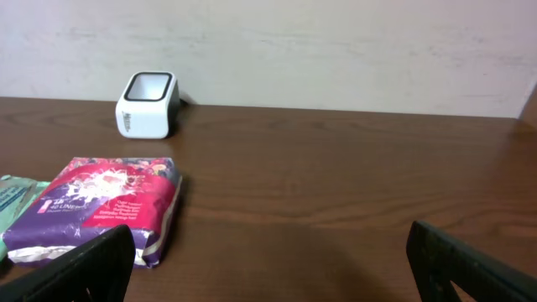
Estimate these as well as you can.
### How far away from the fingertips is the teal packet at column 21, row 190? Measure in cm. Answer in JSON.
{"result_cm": 34.9}

